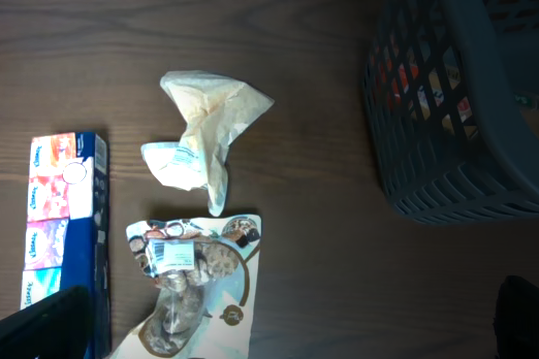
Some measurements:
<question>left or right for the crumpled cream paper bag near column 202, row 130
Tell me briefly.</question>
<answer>My answer: left.</answer>
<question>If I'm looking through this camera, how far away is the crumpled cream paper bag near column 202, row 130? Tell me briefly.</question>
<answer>Around 399 mm.</answer>
